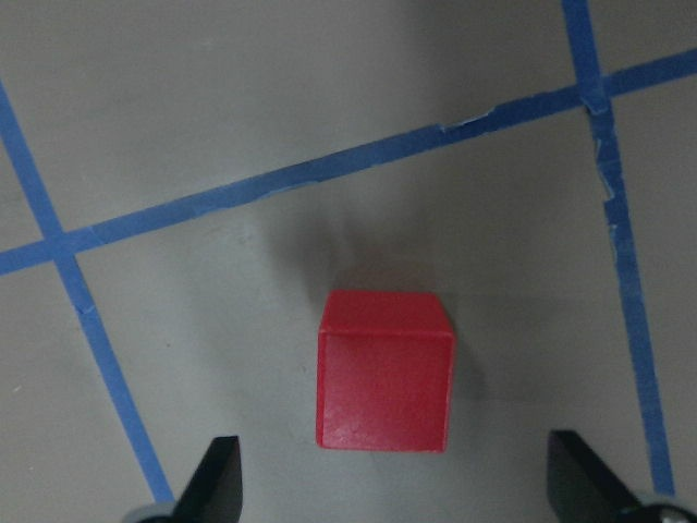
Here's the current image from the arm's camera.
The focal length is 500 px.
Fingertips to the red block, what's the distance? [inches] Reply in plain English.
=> From the fingertips, the distance to the red block comes to 1.2 in.
